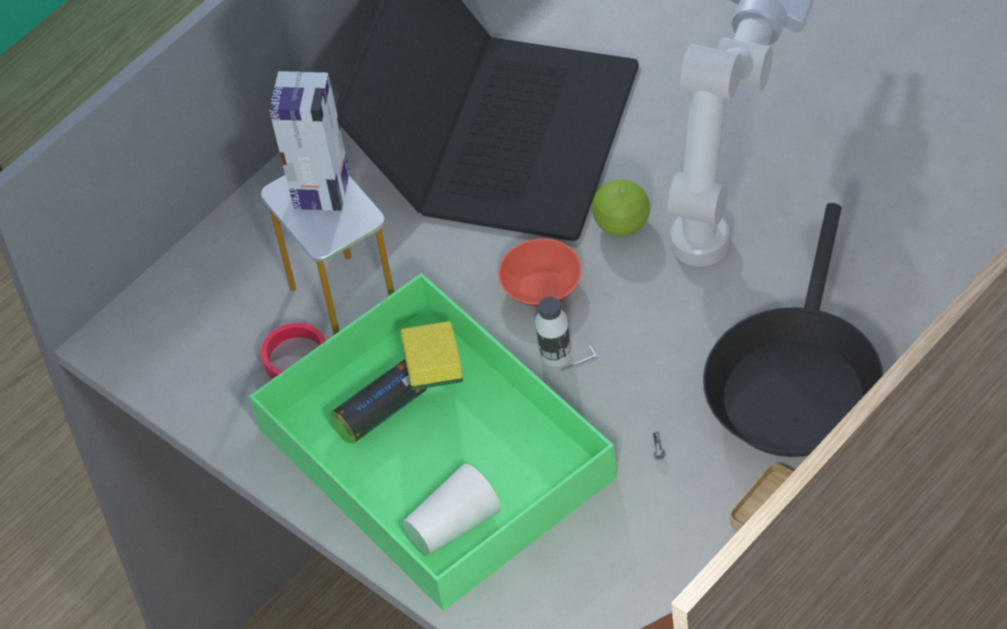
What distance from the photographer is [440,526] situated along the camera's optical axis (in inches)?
138.35

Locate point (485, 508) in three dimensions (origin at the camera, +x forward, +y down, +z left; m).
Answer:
(3.535, 0.252, 0.023)

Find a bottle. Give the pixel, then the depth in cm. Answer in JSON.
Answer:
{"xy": [552, 332], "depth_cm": 367.1}

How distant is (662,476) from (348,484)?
0.42 metres

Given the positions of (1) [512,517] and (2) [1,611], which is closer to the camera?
(1) [512,517]

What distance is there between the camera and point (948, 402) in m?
3.21

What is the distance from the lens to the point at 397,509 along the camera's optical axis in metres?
3.61

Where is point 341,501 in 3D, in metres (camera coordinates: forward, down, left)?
(3.596, 0.247, 0.214)

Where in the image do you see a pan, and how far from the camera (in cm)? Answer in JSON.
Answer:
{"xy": [791, 368], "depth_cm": 368.8}

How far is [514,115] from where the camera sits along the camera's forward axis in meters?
4.00

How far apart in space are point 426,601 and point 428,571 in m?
0.08

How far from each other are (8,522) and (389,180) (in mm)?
1309

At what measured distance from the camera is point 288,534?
181.30 inches

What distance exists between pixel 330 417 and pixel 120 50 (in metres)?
2.02

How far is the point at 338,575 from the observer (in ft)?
15.36

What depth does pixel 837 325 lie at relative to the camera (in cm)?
368.4

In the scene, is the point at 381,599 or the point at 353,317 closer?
the point at 353,317

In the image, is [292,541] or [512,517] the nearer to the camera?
[512,517]

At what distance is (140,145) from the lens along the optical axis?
374.8cm
